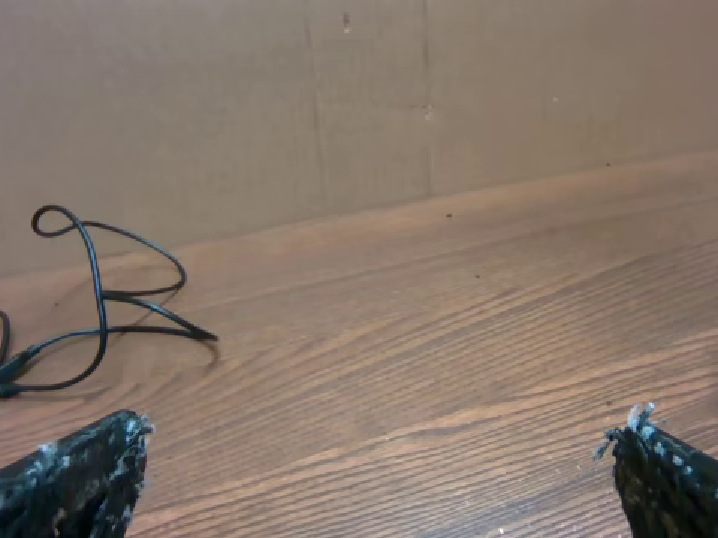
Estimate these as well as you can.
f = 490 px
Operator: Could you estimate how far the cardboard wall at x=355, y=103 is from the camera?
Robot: 59.7 centimetres
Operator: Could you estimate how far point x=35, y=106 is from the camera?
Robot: 51.1 centimetres
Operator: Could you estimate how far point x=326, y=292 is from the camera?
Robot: 48.1 centimetres
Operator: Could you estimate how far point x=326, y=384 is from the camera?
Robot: 36.4 centimetres
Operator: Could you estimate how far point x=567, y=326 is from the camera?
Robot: 39.8 centimetres
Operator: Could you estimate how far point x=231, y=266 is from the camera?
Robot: 54.6 centimetres
